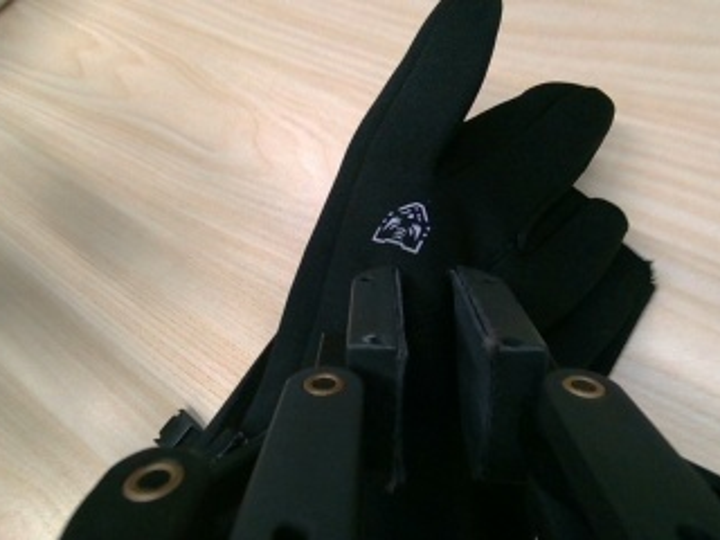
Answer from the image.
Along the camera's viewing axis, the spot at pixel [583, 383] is 68 millimetres out.
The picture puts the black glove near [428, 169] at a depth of 102 millimetres.
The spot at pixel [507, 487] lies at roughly 80 millimetres from the camera.
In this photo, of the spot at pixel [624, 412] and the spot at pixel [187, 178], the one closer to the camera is the spot at pixel [624, 412].
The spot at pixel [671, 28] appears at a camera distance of 200 millimetres.
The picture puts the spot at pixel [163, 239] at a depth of 213 millimetres.
